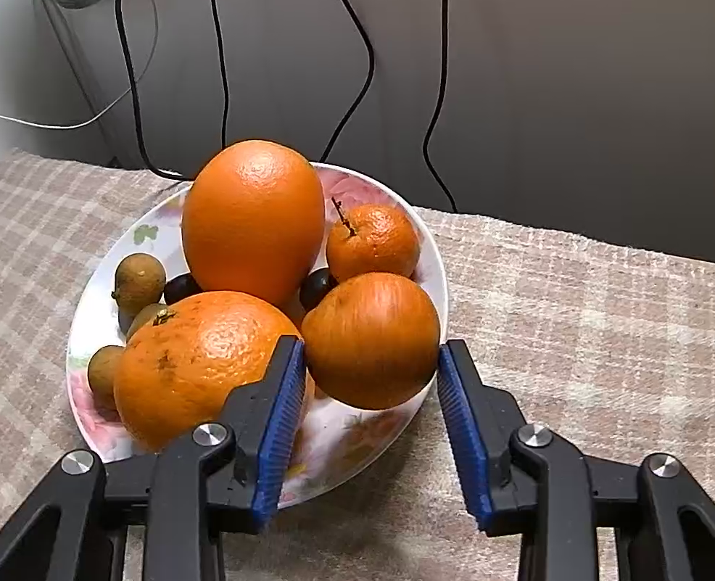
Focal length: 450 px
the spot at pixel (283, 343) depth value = 11.6 cm
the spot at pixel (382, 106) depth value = 34.6 cm
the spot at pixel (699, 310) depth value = 17.6 cm
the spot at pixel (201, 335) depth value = 13.1 cm
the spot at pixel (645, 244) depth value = 34.4 cm
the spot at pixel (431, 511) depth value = 15.3 cm
